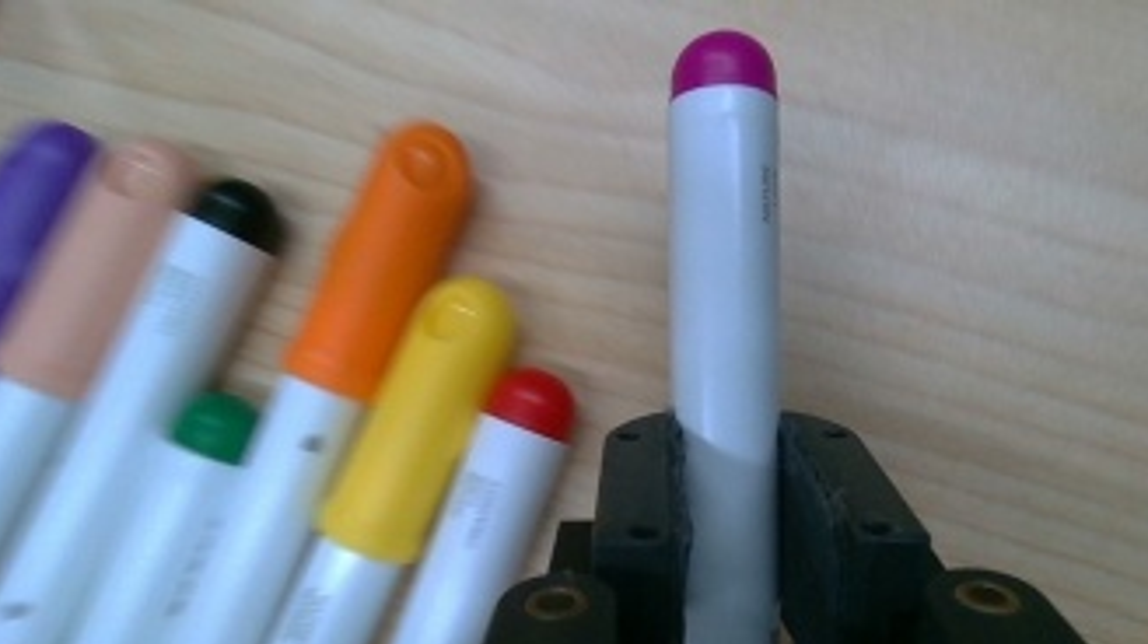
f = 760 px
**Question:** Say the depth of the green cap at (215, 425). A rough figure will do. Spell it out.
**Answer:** thirteen centimetres

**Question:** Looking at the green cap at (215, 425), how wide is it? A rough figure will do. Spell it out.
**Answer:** one centimetre

